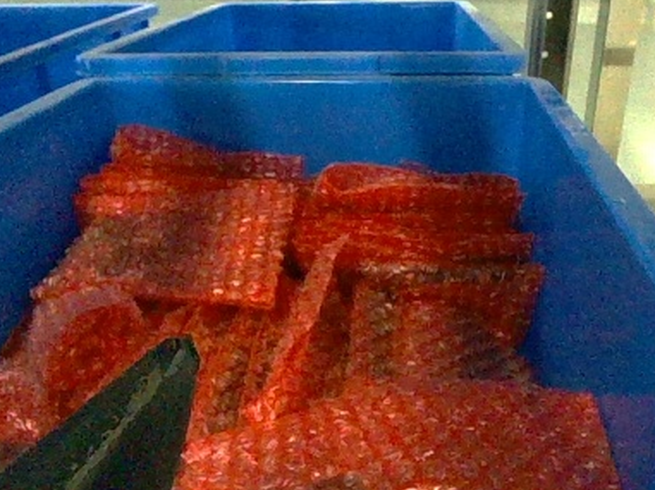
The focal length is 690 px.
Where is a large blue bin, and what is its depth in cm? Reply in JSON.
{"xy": [236, 38], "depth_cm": 93.3}
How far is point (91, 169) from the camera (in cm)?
48.6
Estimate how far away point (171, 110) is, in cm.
51.6
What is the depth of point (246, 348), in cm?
34.3
